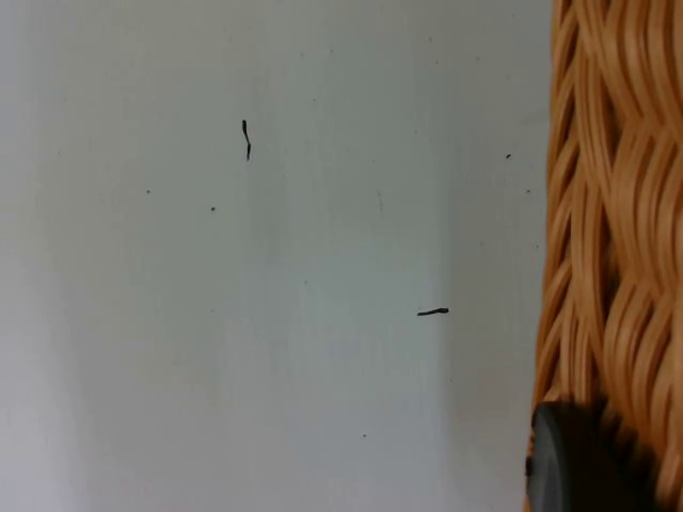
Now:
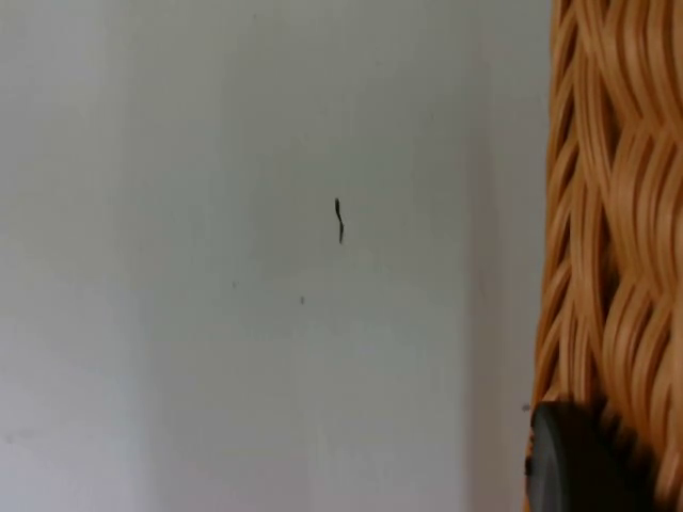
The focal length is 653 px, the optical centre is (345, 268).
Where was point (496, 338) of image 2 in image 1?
[393, 251]
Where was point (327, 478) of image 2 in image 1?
[239, 371]
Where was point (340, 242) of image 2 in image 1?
[247, 162]
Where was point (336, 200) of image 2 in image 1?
[244, 119]
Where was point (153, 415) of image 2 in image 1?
[75, 308]
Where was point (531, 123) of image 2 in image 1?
[421, 57]
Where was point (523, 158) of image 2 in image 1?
[414, 89]
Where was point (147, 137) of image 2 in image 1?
[66, 55]
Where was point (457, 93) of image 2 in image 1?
[352, 27]
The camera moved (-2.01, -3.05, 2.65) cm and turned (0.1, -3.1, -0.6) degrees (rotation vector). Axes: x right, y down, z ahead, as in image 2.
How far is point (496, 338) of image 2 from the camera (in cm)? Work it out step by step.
Match in image 1: (393, 251)
Lens distortion: small
Corrected for the turn = (393, 251) rotated by (-0.1, 3.1, 0.6) degrees = (429, 253)
Shift in y = 253 − 338 = -85 px
Pixels from centre = 253 − 268 = -15 px
Depth = (focal length × move down − pixels from centre × move ahead) / shift = (653 × (-3.05) − (-15) × 2.65) / (-85) = (-1991.65 − (-39.75)) / (-85) = -1951.9 / (-85) = 23.0 cm
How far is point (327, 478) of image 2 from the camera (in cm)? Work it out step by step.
Match in image 1: (239, 371)
Lens distortion: small
Corrected for the turn = (239, 371) rotated by (-0.1, 3.1, 0.6) degrees = (274, 370)
Shift in y = 370 − 478 = -108 px
Pixels from centre = 370 − 268 = 102 px
Depth = (focal length × move down − pixels from centre × move ahead) / shift = (653 × (-3.05) − 102 × 2.65) / (-108) = (-1991.65 − 270.3) / (-108) = -2261.95 / (-108) = 20.9 cm
